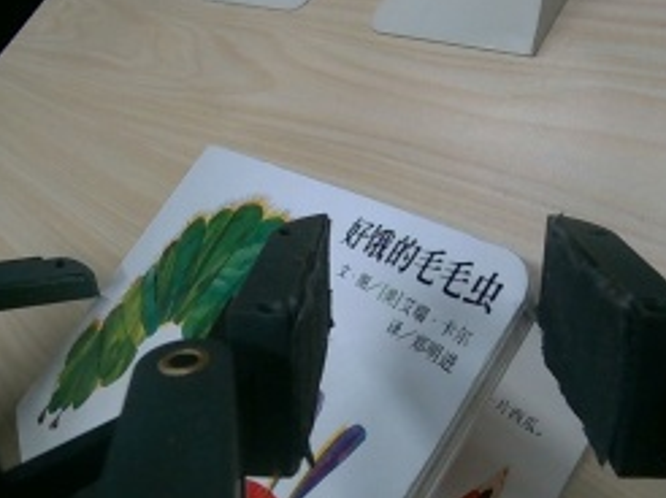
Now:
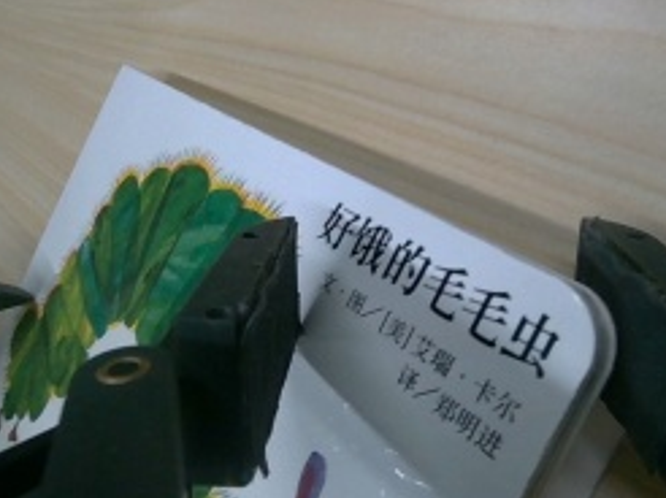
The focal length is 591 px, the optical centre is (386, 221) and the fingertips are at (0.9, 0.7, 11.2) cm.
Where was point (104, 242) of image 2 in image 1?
[167, 267]
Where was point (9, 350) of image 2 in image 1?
[65, 360]
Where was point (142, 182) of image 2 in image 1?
[208, 221]
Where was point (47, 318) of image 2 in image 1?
[105, 328]
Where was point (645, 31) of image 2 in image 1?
[606, 132]
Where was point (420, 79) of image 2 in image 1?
[451, 154]
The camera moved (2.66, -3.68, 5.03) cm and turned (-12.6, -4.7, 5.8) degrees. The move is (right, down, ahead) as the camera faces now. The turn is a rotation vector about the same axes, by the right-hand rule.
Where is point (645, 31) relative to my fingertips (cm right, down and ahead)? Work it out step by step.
Same point in image 1: (606, 132)
Lens distortion: small
Without the rotation = (606, 132) rotated by (12.6, 4.7, -5.8) degrees = (662, -41)
Shift in y = -41 - 31 = -72 px
Pixels from centre = -41 - 221 = -262 px
Depth = (focal length · move down - pixels from centre · move ahead) / shift = (591 · (-3.68) - (-262) · 5.03) / (-72) = (-2174.88 - (-1317.86)) / (-72) = -857.02 / (-72) = 11.9 cm
Right of the camera = (x - centre x) · depth / focal length = (645 - 386) · 11.9 / 591 = 5.2 cm
Down from the camera = (y - centre y) · depth / focal length = (31 - 221) · 11.9 / 591 = -3.8 cm
Offset = (right, down, depth) - fingertips = (5.2, -3.8, 11.9) - (0.9, 0.7, 11.2) = (4.3, -4.5, 0.7) cm
Is that point where the fingertips would close? no
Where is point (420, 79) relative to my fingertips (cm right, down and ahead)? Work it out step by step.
Same point in image 1: (451, 154)
Lens distortion: small
Without the rotation = (451, 154) rotated by (12.6, 4.7, -5.8) degrees = (491, 6)
Shift in y = 6 - 79 = -73 px
Pixels from centre = 6 - 221 = -215 px
Depth = (focal length · move down - pixels from centre · move ahead) / shift = (591 · (-3.68) - (-215) · 5.03) / (-73) = (-2174.88 - (-1081.45)) / (-73) = -1093.43 / (-73) = 15.0 cm
Right of the camera = (x - centre x) · depth / focal length = (420 - 386) · 15.0 / 591 = 0.9 cm
Down from the camera = (y - centre y) · depth / focal length = (79 - 221) · 15.0 / 591 = -3.6 cm
Offset = (right, down, depth) - fingertips = (0.9, -3.6, 15.0) - (0.9, 0.7, 11.2) = (0.0, -4.3, 3.8) cm
Is that point where the fingertips would close? no
